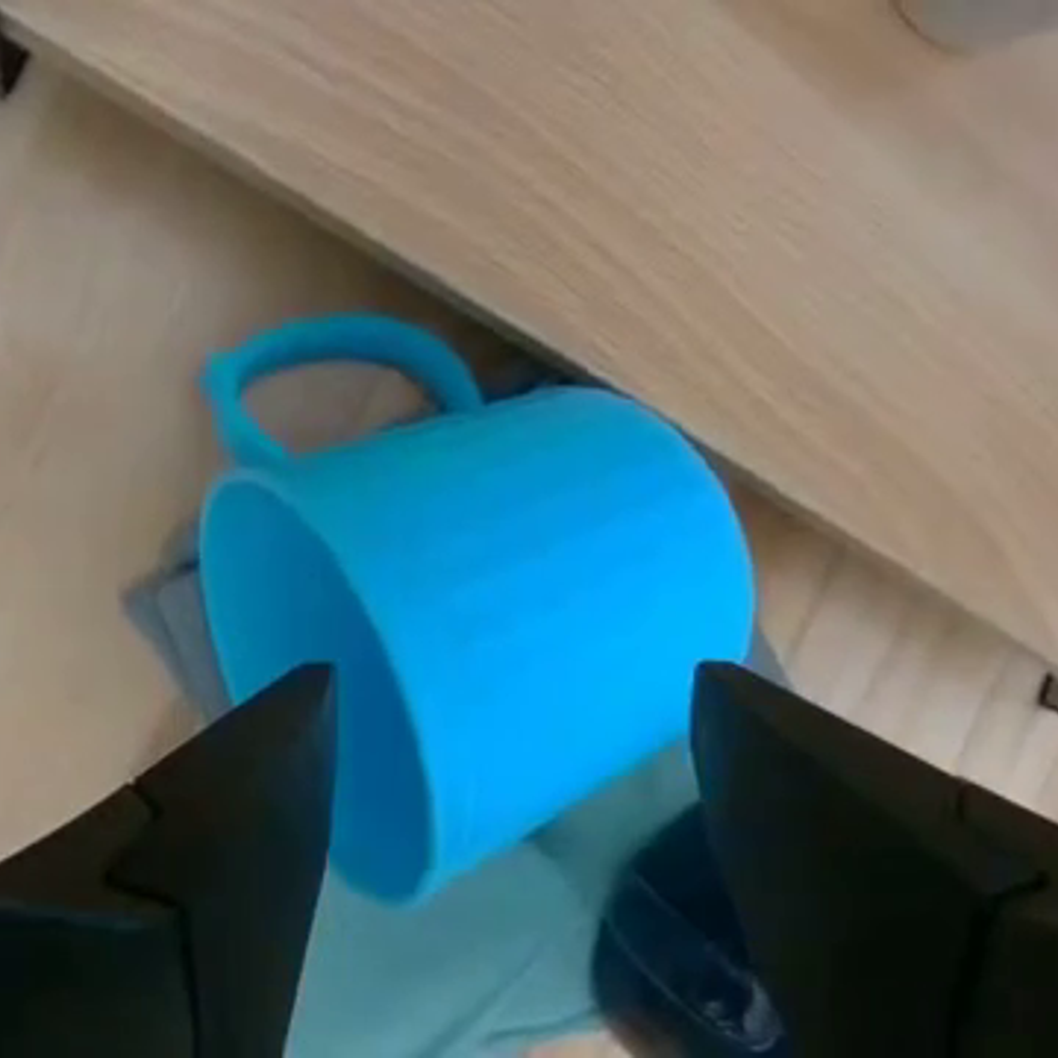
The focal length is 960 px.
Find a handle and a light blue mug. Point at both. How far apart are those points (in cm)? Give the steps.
Handle: pixel (360, 336), depth ≈ 22.8 cm
Light blue mug: pixel (489, 556), depth ≈ 16.1 cm
Offset in the image plane ≈ 5.8 cm
Depth offset = 22.8 − 16.1 = 6.7 cm
Straight-line distance = √(offset in the image plane² + depth offset²) = √(5.8² + 6.7²) = 8.9 cm
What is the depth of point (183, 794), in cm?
7.2
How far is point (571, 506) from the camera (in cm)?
17.5
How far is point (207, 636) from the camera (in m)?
0.221
